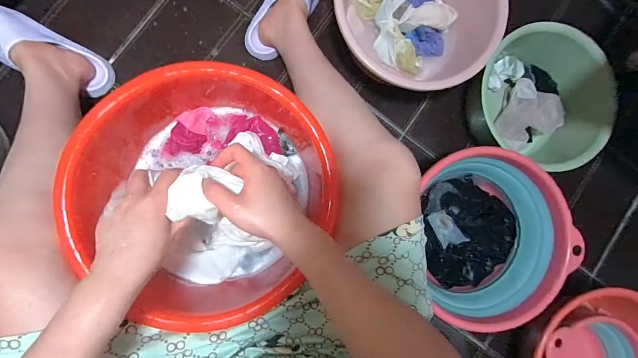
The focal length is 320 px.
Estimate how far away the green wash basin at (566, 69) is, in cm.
72.8
